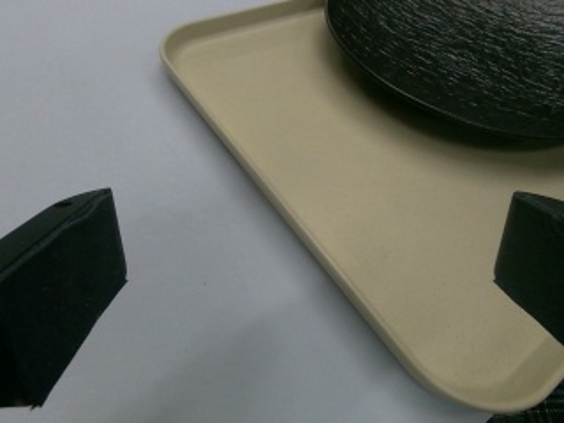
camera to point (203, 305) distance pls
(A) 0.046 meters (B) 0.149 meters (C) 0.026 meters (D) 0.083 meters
B
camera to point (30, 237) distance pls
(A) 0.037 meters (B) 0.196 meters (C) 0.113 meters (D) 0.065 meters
D
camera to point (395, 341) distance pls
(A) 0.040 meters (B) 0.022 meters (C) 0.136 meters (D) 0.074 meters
C
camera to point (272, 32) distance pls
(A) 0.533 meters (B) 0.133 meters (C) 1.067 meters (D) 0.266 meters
D
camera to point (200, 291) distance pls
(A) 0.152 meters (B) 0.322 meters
A
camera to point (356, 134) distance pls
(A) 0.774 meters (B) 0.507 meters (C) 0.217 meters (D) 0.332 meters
C
